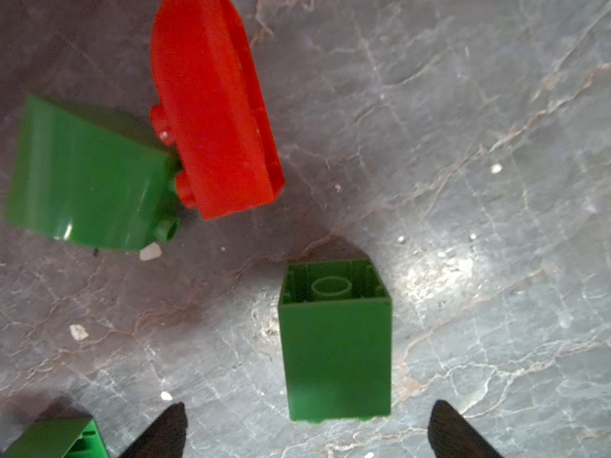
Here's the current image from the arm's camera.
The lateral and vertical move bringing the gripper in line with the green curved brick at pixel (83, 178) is 0.06 meters to the left and 0.07 meters up.
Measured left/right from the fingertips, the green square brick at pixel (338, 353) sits 0.01 meters to the right.
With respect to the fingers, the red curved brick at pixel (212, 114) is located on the left.
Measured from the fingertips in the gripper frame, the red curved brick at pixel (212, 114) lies 0.02 meters to the left, 0.08 meters up and 0.01 meters forward.
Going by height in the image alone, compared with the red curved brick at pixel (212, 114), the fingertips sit lower.
